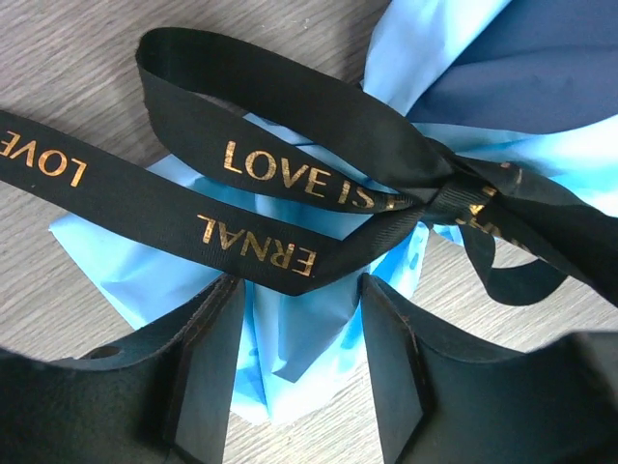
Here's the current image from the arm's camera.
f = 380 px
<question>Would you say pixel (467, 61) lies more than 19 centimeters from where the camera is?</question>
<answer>No.</answer>
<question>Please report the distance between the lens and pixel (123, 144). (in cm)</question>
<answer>Around 16.2 centimeters.</answer>
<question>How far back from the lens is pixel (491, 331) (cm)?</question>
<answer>Around 24.3 centimeters.</answer>
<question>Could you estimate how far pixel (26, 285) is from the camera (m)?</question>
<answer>Around 0.171 meters.</answer>
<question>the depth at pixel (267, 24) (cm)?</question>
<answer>Around 16.1 centimeters.</answer>
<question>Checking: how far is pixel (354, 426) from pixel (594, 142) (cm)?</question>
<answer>Around 20.8 centimeters.</answer>
